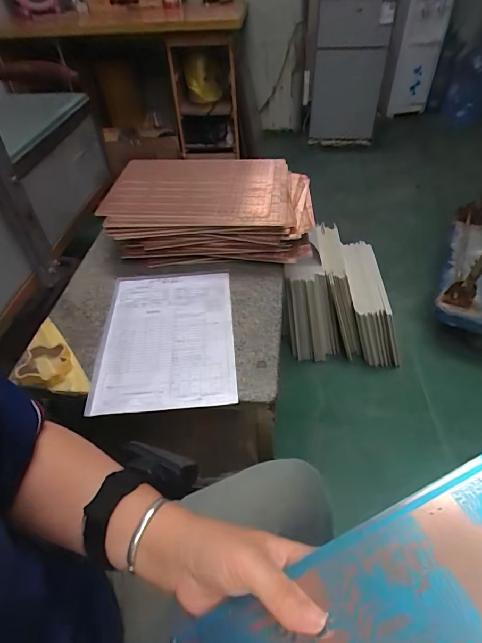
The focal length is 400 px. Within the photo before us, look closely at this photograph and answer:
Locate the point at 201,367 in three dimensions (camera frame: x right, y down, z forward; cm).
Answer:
(-6.1, 7.0, 60.8)

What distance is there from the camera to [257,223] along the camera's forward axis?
0.709m

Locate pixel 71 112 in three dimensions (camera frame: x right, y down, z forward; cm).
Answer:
(-32.9, -40.7, 76.8)

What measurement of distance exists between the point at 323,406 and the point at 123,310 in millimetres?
674

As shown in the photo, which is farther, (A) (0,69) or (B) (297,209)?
(A) (0,69)

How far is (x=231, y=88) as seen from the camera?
6.484ft

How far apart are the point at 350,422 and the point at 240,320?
59.7 centimetres

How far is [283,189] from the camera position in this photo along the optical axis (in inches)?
31.64

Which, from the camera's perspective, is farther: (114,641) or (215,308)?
(215,308)

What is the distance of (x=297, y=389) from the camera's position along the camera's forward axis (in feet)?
3.848

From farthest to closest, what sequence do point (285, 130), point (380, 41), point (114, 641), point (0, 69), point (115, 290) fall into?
point (285, 130) → point (380, 41) → point (0, 69) → point (115, 290) → point (114, 641)

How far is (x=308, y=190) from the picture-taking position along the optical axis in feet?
2.838

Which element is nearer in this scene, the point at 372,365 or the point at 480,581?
the point at 480,581

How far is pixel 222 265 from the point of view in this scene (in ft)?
2.609

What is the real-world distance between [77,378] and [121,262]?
28.1 centimetres

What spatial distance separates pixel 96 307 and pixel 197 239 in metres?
0.229

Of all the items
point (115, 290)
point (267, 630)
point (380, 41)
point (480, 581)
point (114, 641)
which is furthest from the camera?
point (380, 41)

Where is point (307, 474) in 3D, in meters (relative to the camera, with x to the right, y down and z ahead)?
(0.096, 0.222, 0.573)

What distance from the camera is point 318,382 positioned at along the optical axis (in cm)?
118.0

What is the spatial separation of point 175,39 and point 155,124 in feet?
1.480

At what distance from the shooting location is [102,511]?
305 mm

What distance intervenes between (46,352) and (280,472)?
1.356ft

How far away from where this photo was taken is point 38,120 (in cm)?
79.2
